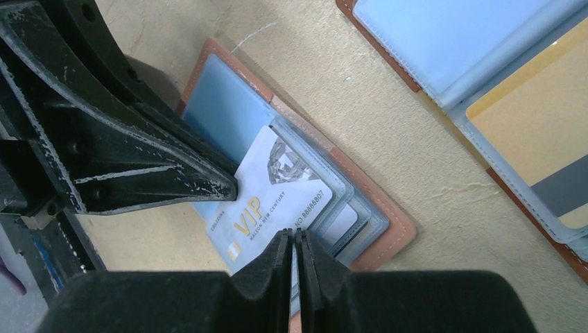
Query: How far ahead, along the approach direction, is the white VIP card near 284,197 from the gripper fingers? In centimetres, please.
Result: 1.5
